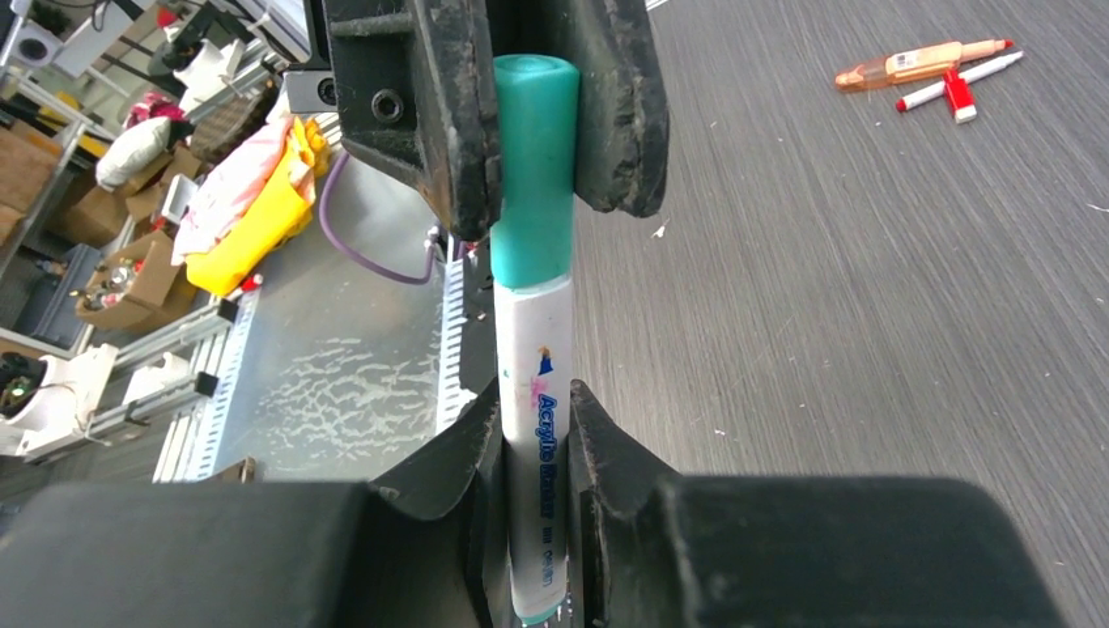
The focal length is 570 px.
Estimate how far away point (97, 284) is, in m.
2.778
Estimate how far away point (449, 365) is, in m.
0.549
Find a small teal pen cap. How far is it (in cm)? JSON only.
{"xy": [536, 79], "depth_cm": 7.0}
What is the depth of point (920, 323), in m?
0.364
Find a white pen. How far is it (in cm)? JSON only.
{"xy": [988, 68], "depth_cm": 41.1}
